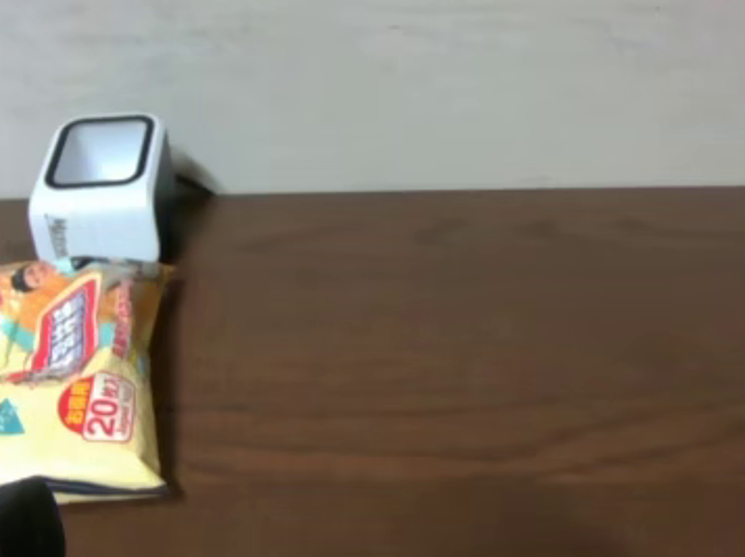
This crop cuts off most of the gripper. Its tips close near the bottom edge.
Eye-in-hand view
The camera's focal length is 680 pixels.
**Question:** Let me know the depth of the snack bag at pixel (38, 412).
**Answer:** 11.8 inches

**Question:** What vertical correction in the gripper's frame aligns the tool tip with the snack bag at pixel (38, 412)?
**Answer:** 3.9 inches down

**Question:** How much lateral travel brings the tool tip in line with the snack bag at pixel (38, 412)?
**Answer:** 6.3 inches left

